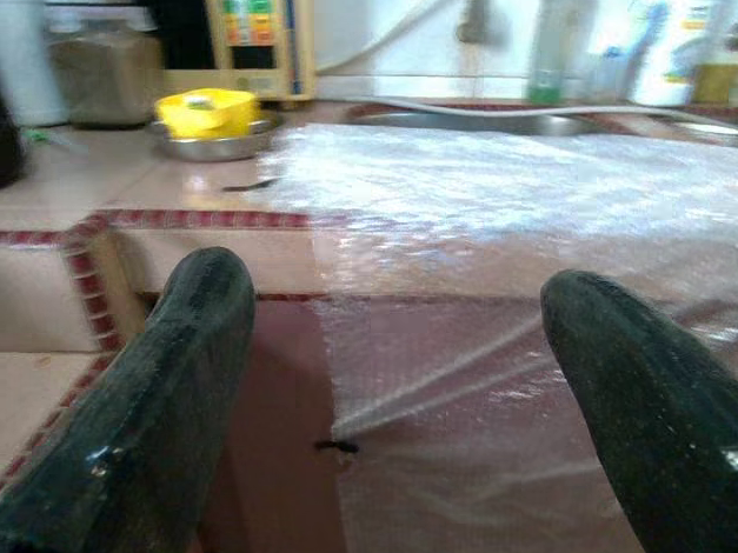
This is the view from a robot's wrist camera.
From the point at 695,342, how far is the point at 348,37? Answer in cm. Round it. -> 87 centimeters
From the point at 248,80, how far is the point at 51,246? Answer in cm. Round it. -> 44 centimeters
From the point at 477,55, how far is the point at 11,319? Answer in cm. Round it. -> 78 centimeters
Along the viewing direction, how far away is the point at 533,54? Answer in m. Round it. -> 0.80 meters
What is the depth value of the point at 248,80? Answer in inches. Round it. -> 28 inches
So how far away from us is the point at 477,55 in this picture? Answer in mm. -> 833 millimeters
